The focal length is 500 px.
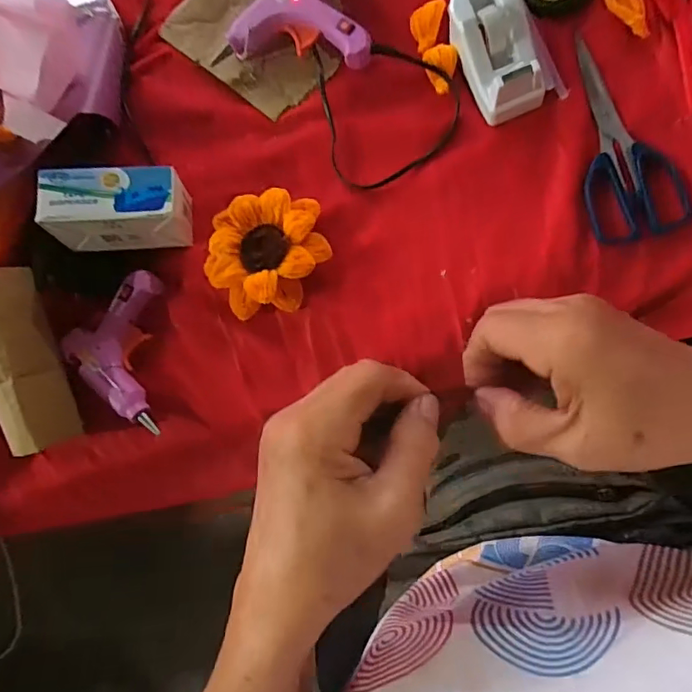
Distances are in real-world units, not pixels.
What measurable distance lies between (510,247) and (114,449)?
1.314ft

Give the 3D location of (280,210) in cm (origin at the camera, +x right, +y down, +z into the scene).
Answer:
(-5.4, -11.4, 42.7)

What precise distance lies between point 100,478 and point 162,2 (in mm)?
453

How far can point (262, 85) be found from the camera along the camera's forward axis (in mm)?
462

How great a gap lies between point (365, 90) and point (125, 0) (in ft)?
0.831

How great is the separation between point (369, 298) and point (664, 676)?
12.39 inches

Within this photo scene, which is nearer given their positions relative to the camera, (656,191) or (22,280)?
(656,191)

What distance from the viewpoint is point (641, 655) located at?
20.3 cm

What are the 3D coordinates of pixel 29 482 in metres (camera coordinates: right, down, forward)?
(-0.292, 0.127, 0.481)

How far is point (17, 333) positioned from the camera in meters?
0.426

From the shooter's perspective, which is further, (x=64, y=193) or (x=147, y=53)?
(x=147, y=53)

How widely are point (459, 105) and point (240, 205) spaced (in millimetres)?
205

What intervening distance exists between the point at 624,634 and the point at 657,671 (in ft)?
0.069

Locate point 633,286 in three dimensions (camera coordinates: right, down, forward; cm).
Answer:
(23.2, -4.8, 39.1)

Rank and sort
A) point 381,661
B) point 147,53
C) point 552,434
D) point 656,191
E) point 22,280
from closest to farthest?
point 552,434
point 381,661
point 656,191
point 22,280
point 147,53

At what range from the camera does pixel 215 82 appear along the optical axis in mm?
471

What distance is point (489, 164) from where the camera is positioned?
16.44 inches

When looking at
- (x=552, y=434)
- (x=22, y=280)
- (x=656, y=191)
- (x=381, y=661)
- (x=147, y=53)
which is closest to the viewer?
(x=552, y=434)

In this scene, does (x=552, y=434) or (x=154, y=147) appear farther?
(x=154, y=147)

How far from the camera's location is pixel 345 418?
0.669ft

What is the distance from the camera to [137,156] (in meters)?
0.485

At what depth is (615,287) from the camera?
394 millimetres

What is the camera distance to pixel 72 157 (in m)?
0.463
